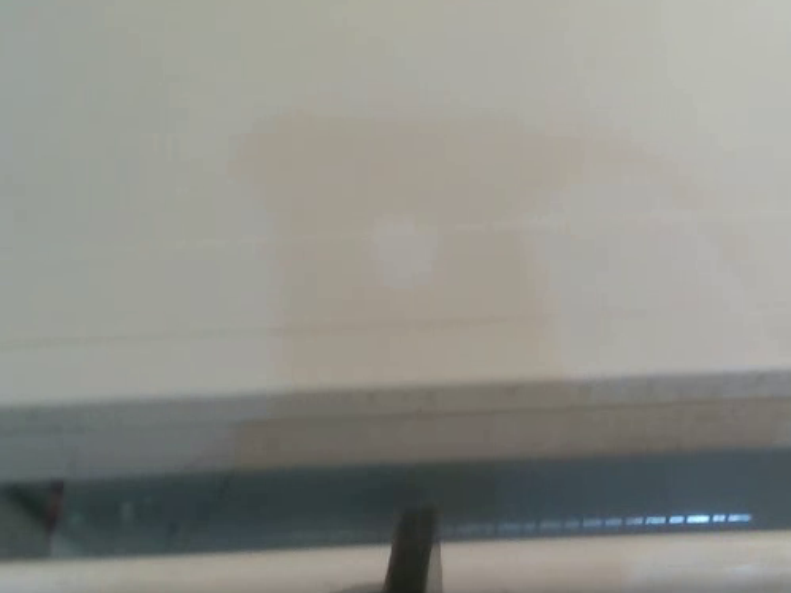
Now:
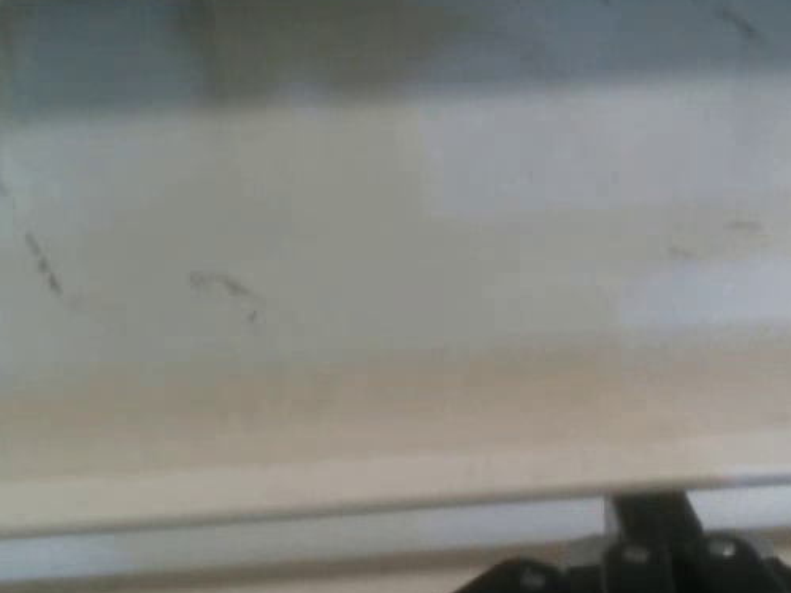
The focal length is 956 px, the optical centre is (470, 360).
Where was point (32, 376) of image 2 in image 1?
out of view
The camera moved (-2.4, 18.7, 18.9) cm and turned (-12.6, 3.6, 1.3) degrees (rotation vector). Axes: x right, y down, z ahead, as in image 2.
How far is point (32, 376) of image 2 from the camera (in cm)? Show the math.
Match in image 1: out of view, so can't triangulate
Depth by eye ≈ 32.9 cm
